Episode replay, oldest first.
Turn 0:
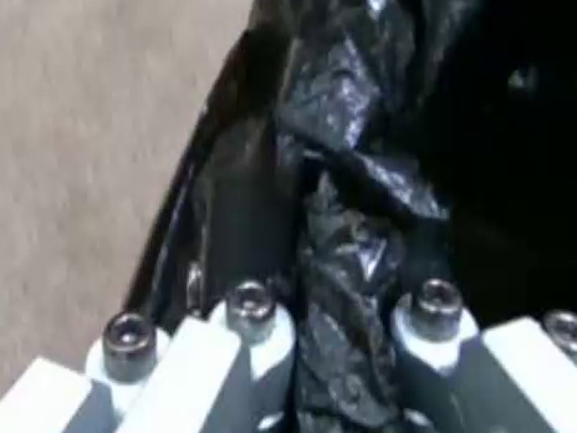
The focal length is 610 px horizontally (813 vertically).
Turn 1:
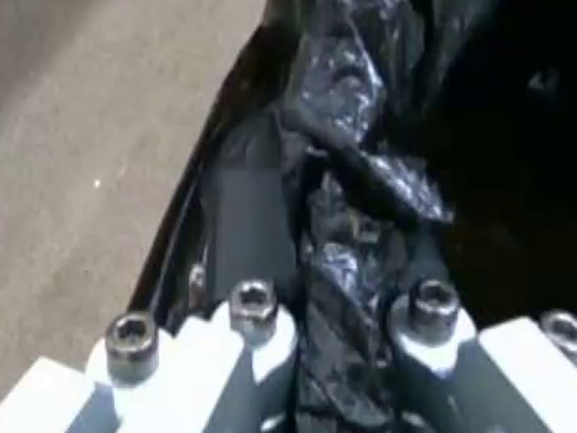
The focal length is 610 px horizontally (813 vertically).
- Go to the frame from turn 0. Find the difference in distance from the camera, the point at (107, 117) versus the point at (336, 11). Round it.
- 33 centimetres.
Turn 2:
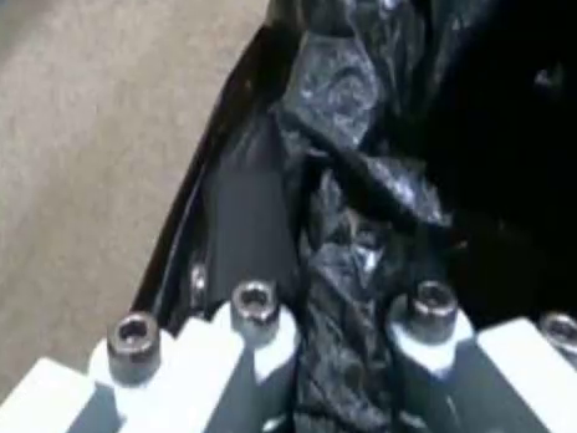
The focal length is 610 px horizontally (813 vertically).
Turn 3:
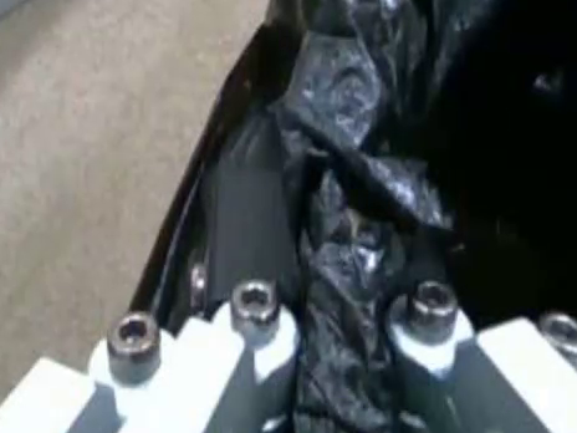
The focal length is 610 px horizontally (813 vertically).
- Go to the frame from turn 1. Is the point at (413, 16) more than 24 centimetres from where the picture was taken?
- No.
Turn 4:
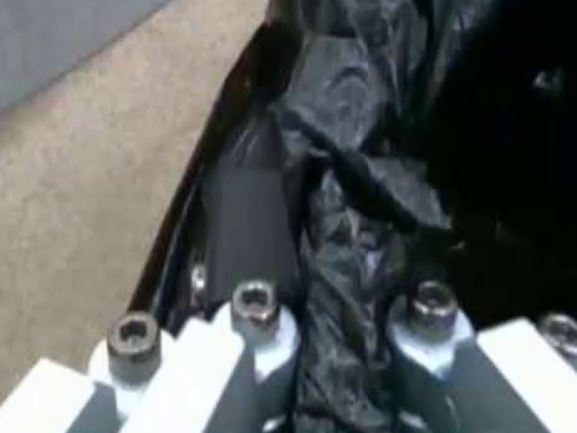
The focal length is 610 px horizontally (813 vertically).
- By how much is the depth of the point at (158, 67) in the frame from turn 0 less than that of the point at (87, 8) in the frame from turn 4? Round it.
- 9 centimetres.
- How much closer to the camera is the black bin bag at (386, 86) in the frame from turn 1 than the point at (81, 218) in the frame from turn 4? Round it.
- 40 centimetres.
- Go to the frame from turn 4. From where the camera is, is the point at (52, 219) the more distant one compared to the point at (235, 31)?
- No.
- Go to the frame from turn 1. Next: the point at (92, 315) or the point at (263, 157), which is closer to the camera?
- The point at (263, 157).
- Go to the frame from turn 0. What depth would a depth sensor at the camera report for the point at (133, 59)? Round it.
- 48 centimetres.
